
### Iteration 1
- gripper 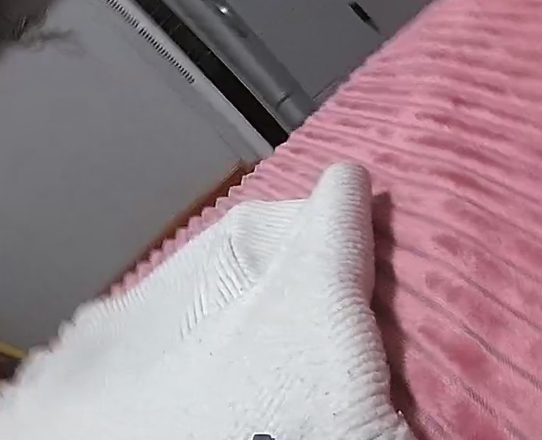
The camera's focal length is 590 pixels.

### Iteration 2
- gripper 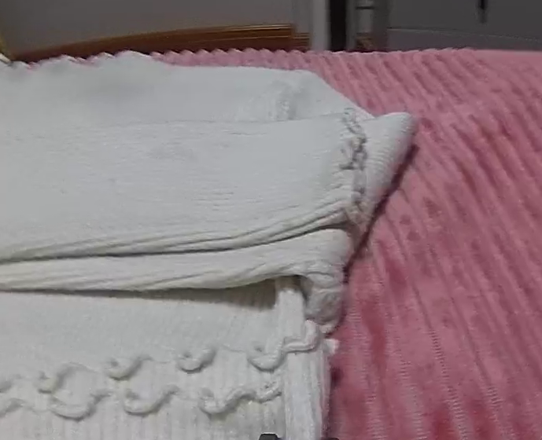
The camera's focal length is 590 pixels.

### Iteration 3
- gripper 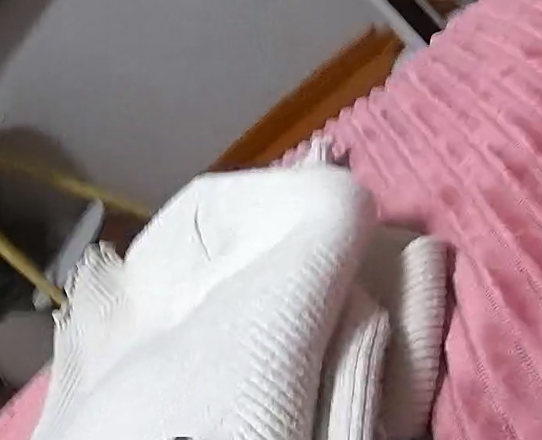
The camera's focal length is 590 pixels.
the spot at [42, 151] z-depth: 1.79 m
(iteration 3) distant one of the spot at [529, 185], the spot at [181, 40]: the spot at [181, 40]
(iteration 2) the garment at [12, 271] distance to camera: 0.23 m
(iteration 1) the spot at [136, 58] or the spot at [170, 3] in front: the spot at [170, 3]
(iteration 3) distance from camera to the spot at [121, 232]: 1.85 m
